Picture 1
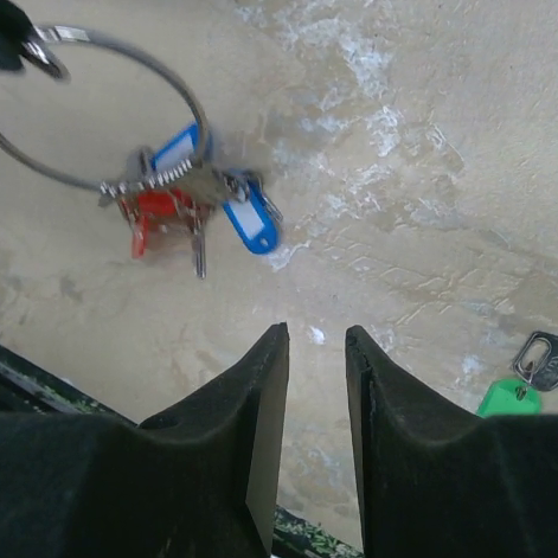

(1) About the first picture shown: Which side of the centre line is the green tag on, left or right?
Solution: right
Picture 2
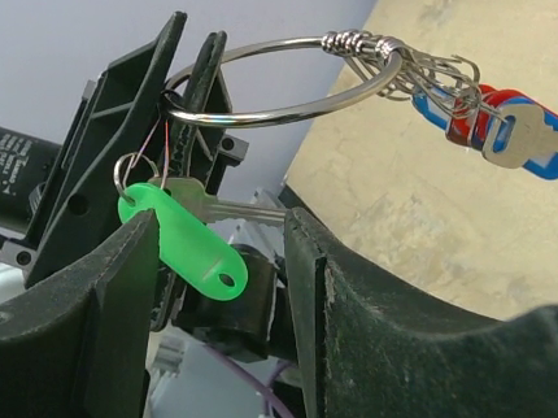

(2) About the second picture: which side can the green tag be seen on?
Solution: left
